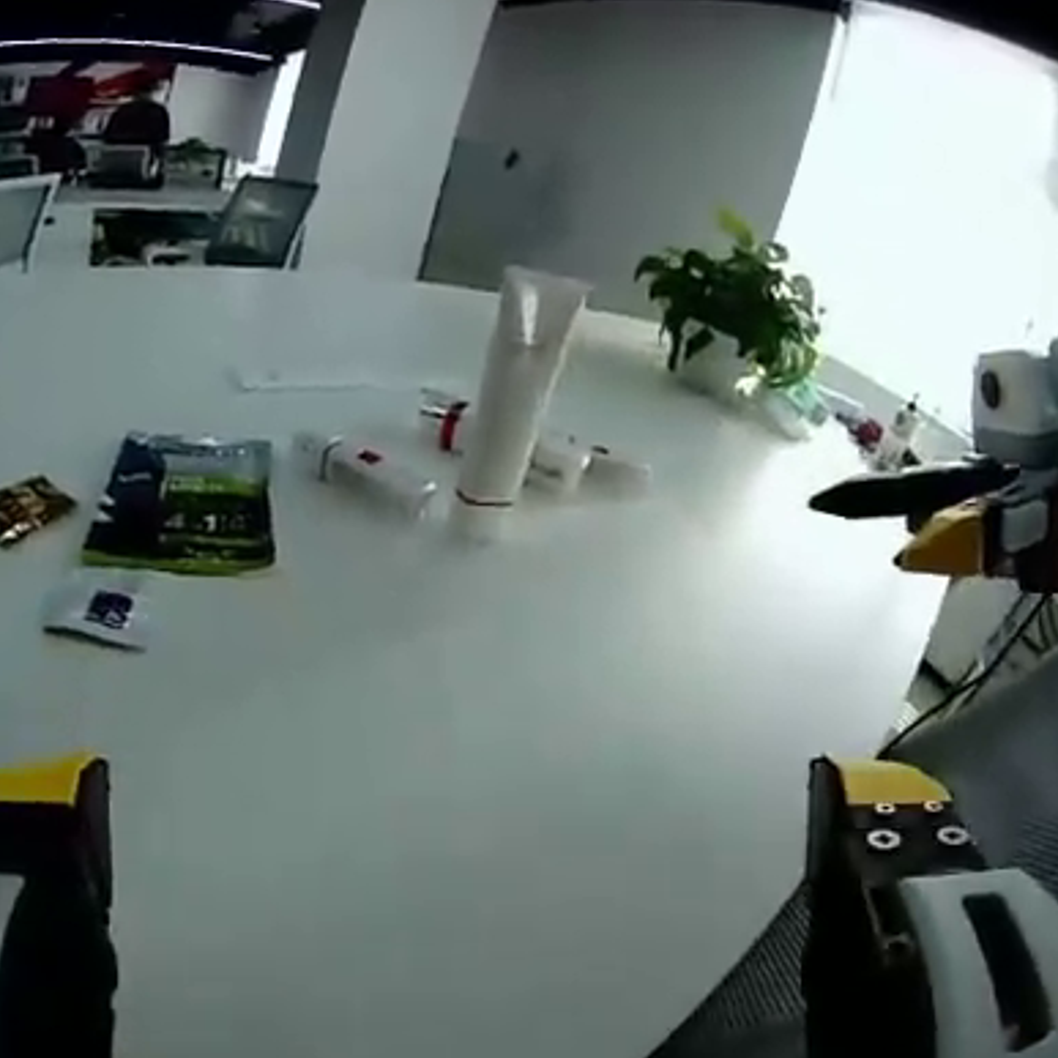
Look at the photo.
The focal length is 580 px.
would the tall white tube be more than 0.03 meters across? Yep
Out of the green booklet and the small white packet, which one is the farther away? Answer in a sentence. The green booklet is deeper.
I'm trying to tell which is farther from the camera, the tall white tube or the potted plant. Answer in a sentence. The potted plant is further.
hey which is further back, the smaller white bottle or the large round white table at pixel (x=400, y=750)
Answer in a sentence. That would be the smaller white bottle.
